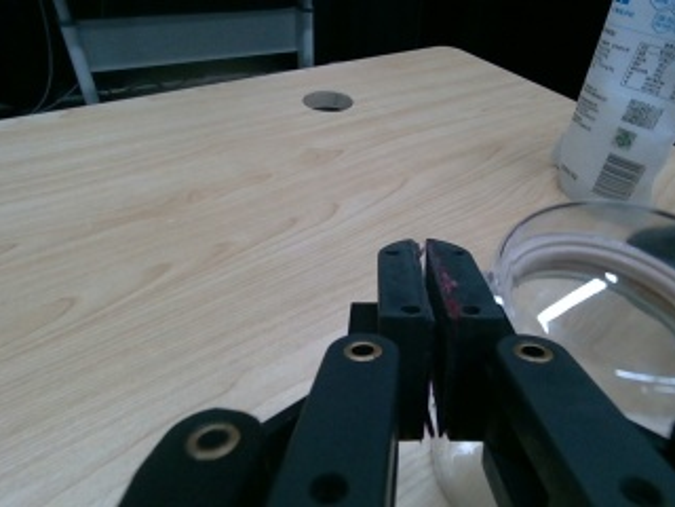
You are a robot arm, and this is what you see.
From the viewpoint of this photo, the spot at column 28, row 195 is three hundred nineteen millimetres away.
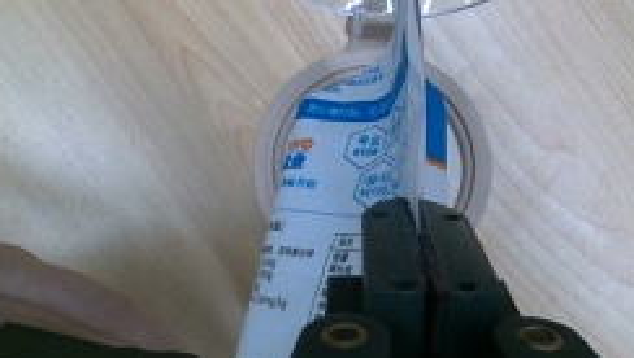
From the viewpoint of this photo, the spot at column 183, row 208 is two hundred seventy-eight millimetres away.
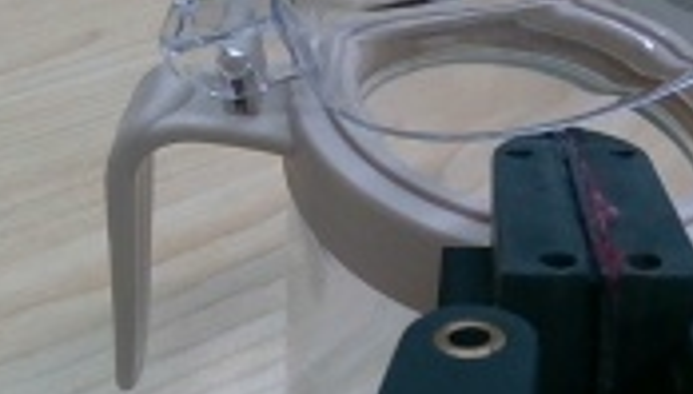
From the viewpoint of this photo, the spot at column 217, row 252 is two hundred thirty-seven millimetres away.
